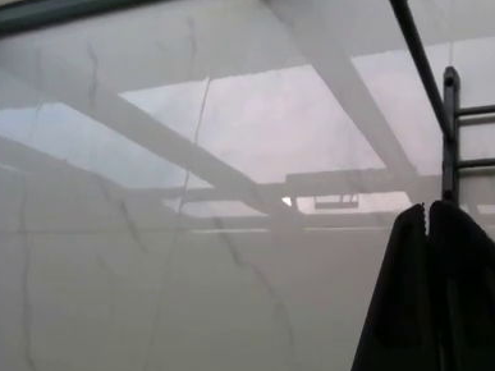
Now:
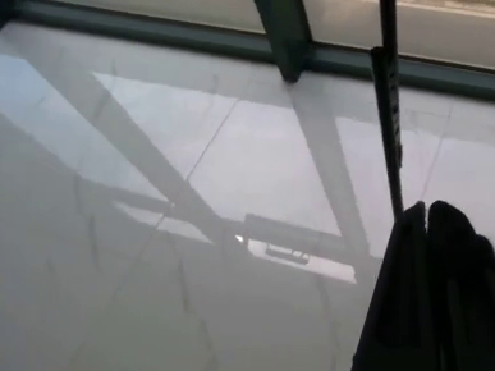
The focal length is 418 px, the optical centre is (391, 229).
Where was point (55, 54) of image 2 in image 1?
[35, 61]
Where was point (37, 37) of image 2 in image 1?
[15, 51]
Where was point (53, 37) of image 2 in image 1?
[28, 46]
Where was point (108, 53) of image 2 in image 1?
[81, 41]
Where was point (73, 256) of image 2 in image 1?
[111, 246]
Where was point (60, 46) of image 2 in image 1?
[37, 52]
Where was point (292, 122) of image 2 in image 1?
[282, 38]
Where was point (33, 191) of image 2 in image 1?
[57, 197]
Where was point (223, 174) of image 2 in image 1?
[228, 117]
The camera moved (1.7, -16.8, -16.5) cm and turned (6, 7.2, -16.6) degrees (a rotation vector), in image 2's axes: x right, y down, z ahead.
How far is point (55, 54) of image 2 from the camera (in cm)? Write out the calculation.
In image 1: (35, 61)
Lens distortion: small
With the camera's turn undone = (35, 61) rotated by (-6, -7.2, 16.6) degrees = (20, -13)
Parallax in y = -13 - 54 = -67 px
Pixels from centre = -13 - 229 = -242 px
Depth = (focal length * move down - pixels from centre * move ahead) / parallax = (418 * (-16.8) - (-242) * (-16.5)) / (-67) = (-7022.4 - 3993) / (-67) = -11015.4 / (-67) = 164.4 cm
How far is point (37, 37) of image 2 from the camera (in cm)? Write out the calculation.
In image 1: (15, 51)
Lens distortion: small
With the camera's turn undone = (15, 51) rotated by (-6, -7.2, 16.6) degrees = (2, -30)
Parallax in y = -30 - 37 = -67 px
Pixels from centre = -30 - 229 = -259 px
Depth = (focal length * move down - pixels from centre * move ahead) / parallax = (418 * (-16.8) - (-259) * (-16.5)) / (-67) = (-7022.4 - 4273.5) / (-67) = -11295.9 / (-67) = 168.6 cm
